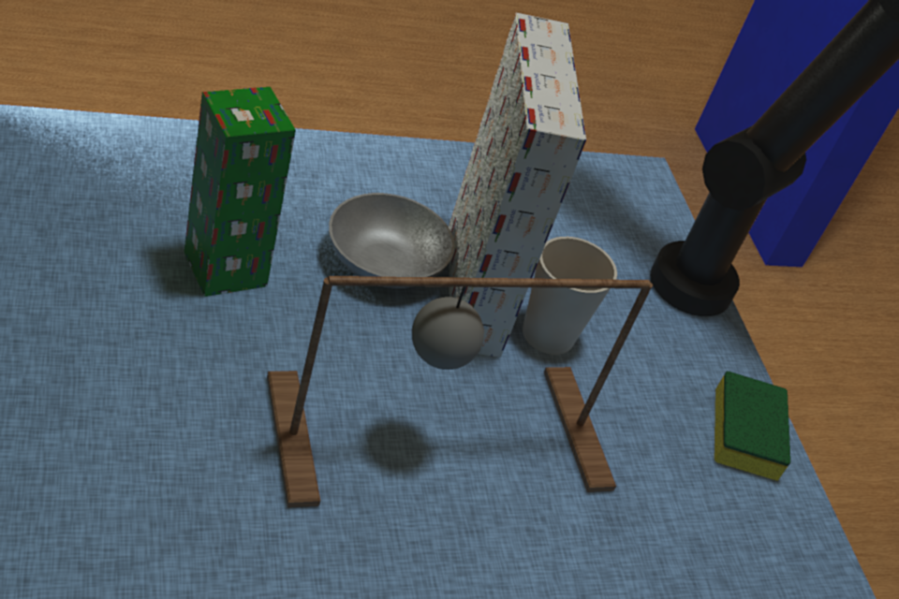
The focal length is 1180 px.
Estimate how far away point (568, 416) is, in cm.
124.3
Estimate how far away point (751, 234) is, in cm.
292.1
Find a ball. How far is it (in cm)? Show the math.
Location: (448, 333)
Edge pixels: (411, 333), (483, 333)
Apparent span = 483 − 411 = 72 px
Actual span ≈ 6.5 cm
Depth = focal length × actual span / apparent span = 1180 × 6.5 / 72 = 106.5 cm
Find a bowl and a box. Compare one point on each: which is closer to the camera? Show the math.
Bowl: pixel (390, 237), depth ≈ 138.8 cm
Box: pixel (237, 188), depth ≈ 116.5 cm
Comparison: 116.5 < 138.8
Closer: box
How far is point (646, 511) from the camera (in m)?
1.192
